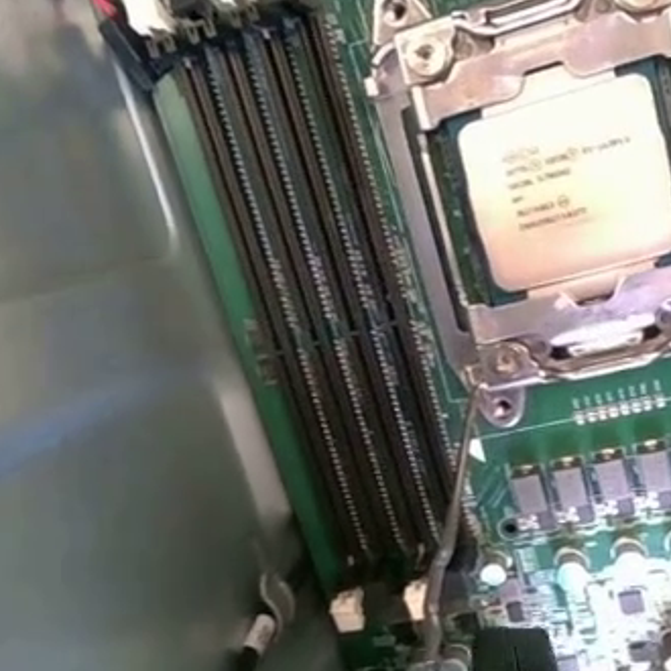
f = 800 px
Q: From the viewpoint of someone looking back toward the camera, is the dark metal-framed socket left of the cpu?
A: no
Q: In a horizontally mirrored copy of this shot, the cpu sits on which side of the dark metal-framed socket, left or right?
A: left
